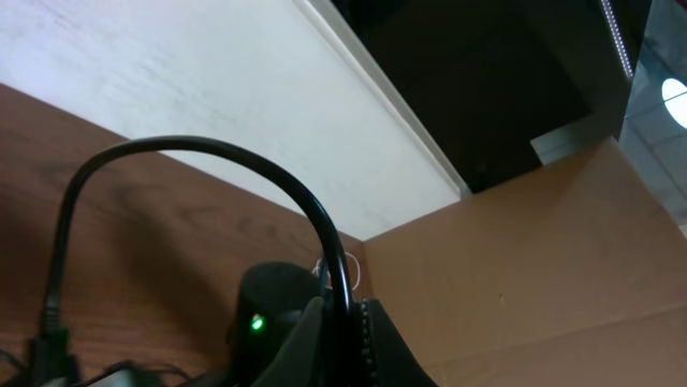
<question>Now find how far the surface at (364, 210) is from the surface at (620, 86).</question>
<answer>approx. 70.5 cm</answer>
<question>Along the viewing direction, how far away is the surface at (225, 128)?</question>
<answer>approx. 58.7 cm</answer>
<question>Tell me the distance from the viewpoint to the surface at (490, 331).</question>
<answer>approx. 90.4 cm</answer>
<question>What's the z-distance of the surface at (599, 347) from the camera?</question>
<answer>approx. 77.3 cm</answer>
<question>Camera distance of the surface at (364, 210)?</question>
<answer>approx. 97.7 cm</answer>
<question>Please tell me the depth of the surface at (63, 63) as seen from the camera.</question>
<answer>approx. 42.9 cm</answer>
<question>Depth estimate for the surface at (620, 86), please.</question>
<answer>approx. 84.3 cm</answer>
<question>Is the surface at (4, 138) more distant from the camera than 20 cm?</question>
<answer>yes</answer>
